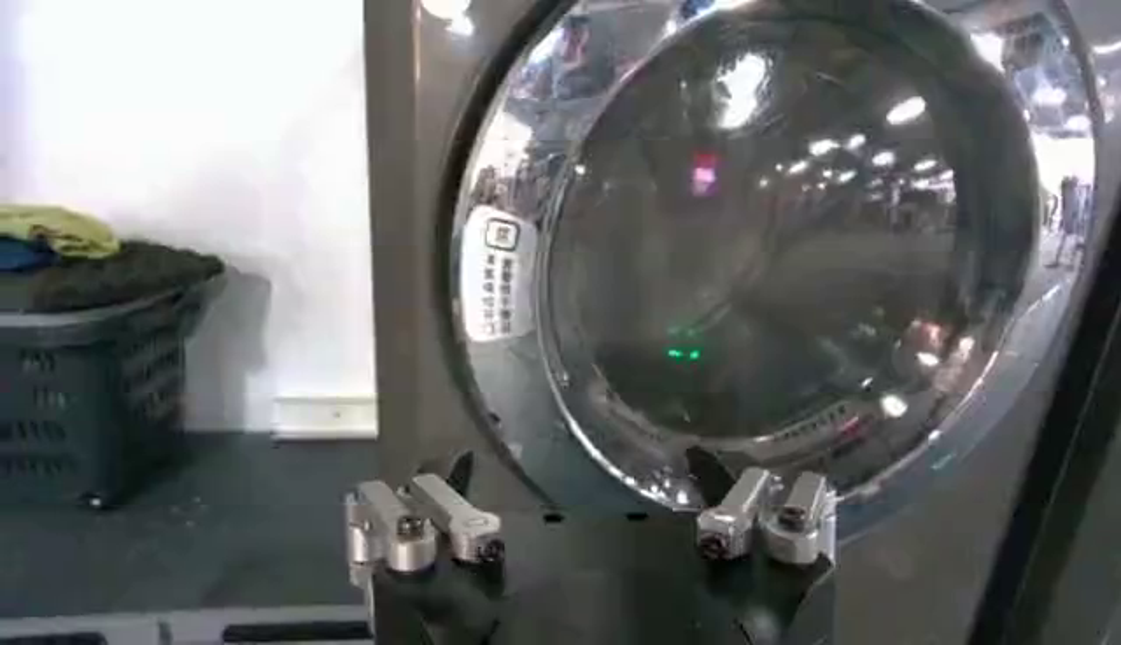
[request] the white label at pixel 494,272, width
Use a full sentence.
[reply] The physical width of the white label at pixel 494,272 comes out to 5.0 cm.
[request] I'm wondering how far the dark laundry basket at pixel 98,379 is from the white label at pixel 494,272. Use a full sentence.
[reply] Measured in 3D, the distance from the white label at pixel 494,272 to the dark laundry basket at pixel 98,379 is 80.8 cm.
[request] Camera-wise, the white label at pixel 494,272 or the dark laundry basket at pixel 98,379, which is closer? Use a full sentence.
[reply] Measured from the camera, the closer of the white label at pixel 494,272 and the dark laundry basket at pixel 98,379 is the white label.
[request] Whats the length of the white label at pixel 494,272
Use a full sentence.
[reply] Measured along its longest side, the white label at pixel 494,272 is about 9.4 cm.
